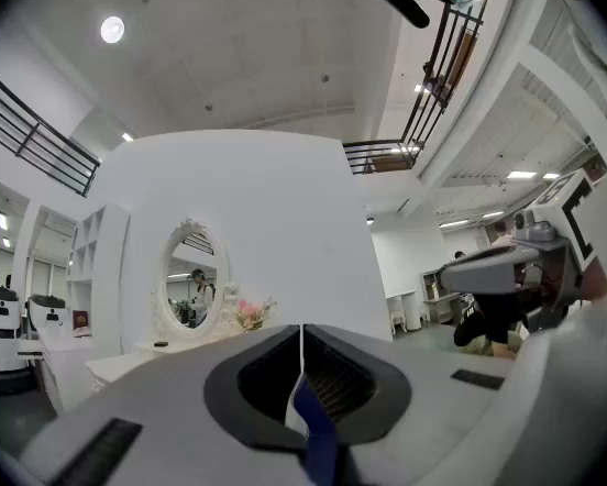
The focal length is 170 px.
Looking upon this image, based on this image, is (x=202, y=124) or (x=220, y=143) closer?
(x=220, y=143)

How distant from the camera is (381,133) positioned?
13.459ft

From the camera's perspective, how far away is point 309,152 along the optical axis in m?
1.051

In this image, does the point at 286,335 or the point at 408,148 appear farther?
the point at 408,148

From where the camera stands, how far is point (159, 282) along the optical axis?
34.08 inches

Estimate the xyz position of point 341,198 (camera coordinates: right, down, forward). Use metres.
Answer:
(0.217, -0.254, 0.917)

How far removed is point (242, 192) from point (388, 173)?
2.934 meters

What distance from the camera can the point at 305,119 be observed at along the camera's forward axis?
4.392 meters

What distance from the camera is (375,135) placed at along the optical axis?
4.166 metres

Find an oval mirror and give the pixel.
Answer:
(191,277)

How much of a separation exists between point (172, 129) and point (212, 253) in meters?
5.712

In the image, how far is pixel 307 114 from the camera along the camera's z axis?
13.965ft

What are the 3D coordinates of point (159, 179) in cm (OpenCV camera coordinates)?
(-133.9, -58.8, 119.8)

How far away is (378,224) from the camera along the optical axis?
3781 millimetres

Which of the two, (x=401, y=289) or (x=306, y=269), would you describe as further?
(x=401, y=289)

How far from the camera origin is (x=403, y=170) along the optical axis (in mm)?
2803

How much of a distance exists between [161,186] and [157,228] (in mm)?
443

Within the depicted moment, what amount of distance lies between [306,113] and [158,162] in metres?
4.496
